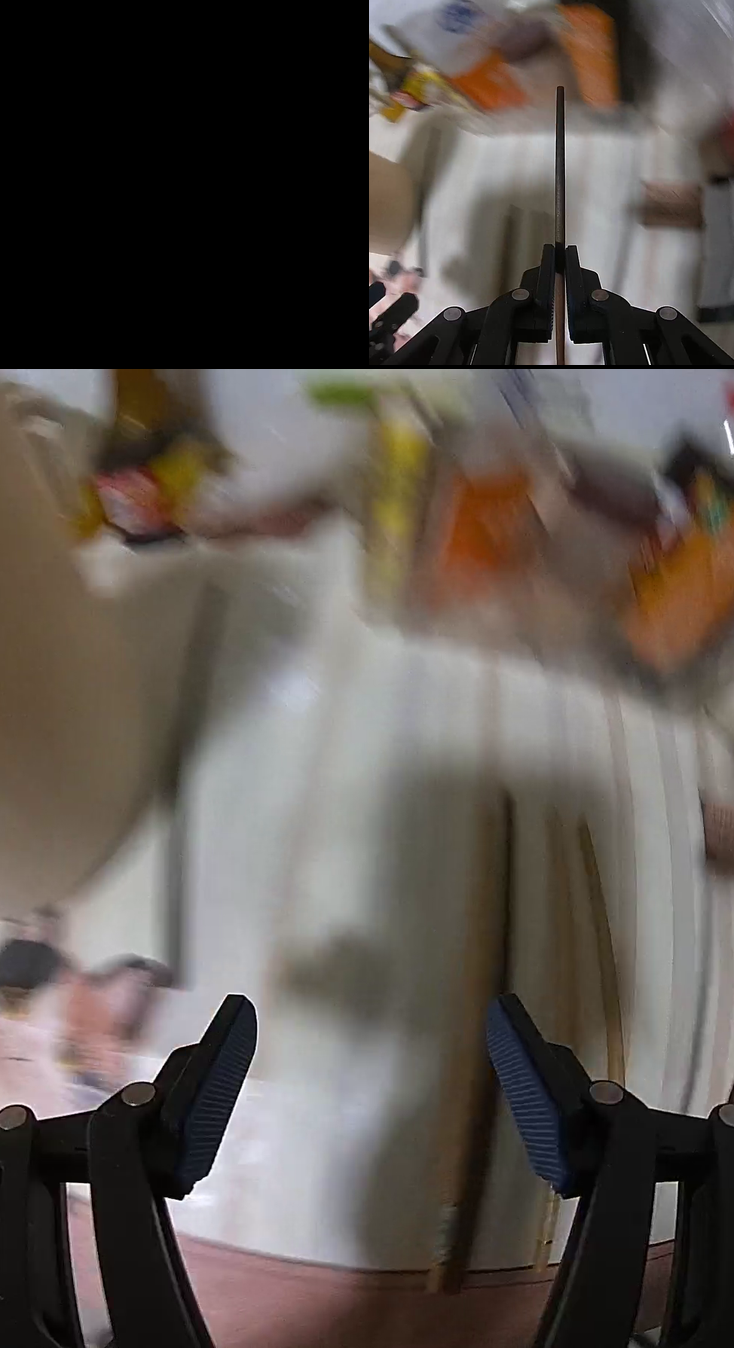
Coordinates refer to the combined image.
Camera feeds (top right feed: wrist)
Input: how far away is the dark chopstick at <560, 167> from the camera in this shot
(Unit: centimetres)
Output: 13.5 cm
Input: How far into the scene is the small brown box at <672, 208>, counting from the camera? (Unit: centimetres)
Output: 19.5 cm
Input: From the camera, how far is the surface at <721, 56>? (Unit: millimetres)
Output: 99 mm
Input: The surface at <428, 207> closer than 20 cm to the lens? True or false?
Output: false
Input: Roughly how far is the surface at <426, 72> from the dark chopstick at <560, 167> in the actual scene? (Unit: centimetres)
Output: 18.7 cm
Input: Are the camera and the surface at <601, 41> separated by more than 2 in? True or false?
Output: true
